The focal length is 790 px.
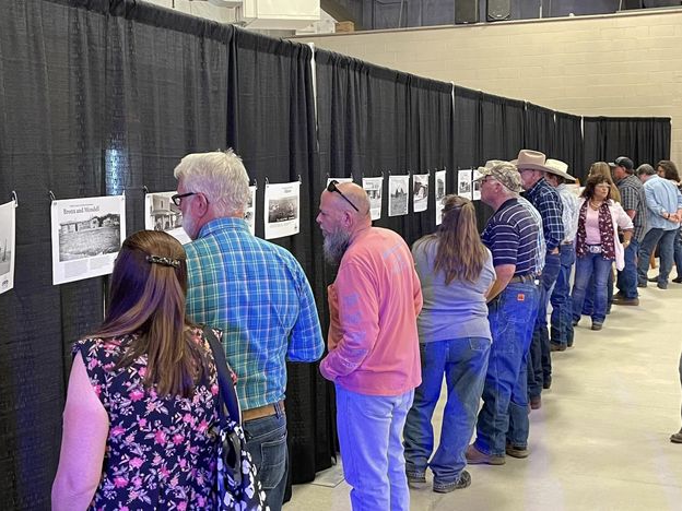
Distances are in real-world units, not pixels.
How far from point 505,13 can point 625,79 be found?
2.03 m

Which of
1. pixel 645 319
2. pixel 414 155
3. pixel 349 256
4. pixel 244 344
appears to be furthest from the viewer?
pixel 645 319

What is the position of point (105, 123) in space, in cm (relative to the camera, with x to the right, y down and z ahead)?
(-76, -43, 255)

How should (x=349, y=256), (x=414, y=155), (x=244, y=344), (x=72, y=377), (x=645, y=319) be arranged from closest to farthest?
(x=72, y=377), (x=244, y=344), (x=349, y=256), (x=414, y=155), (x=645, y=319)

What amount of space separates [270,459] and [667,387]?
426 centimetres

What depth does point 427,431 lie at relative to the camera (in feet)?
12.3

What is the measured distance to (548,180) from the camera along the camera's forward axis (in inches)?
207

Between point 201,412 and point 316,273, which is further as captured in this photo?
point 316,273

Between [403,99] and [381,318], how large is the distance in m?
2.57

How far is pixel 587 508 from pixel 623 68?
932cm

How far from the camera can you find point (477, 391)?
11.9 feet

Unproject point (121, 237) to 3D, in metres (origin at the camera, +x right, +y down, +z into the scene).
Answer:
(-0.72, -0.06, 2.60)

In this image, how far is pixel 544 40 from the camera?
11760 millimetres

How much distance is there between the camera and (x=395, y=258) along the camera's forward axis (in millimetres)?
2803

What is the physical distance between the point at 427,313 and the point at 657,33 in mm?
9448

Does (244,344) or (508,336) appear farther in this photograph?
(508,336)

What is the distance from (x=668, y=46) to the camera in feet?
36.9

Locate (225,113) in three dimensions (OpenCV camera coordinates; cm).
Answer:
(-47, -59, 324)

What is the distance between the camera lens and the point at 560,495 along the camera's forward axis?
3.82 m

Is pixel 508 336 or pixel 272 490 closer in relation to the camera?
pixel 272 490

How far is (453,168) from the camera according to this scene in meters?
6.11

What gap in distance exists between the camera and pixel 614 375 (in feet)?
19.4

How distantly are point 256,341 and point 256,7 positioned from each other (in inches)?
259
